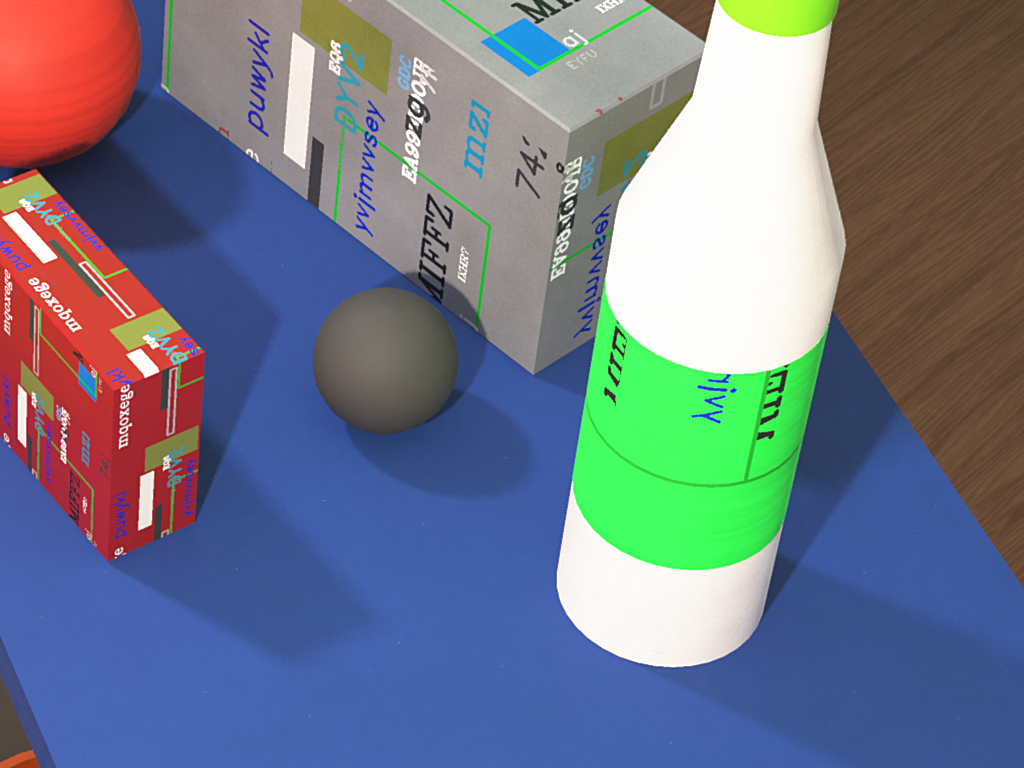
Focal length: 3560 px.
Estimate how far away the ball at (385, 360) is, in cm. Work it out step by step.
Actual size ≈ 4.2 cm
Opposite edges: (320, 328), (450, 393)
Size in pixels = sqrt((450 - 320)^2 + (393 - 328)^2) = 145 px
Depth = focal length * actual size / size in pixels = 3560 * 4.2 / 145 = 103.1 cm
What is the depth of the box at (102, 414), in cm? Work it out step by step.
Actual size ≈ 8.8 cm
Opposite edges: (102, 241), (102, 555)
Size in pixels = 555 - 241 = 314 px
Depth = focal length * actual size / size in pixels = 3560 * 8.8 / 314 = 99.8 cm
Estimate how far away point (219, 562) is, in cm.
100.7
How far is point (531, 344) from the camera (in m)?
1.067
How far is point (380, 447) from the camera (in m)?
1.046
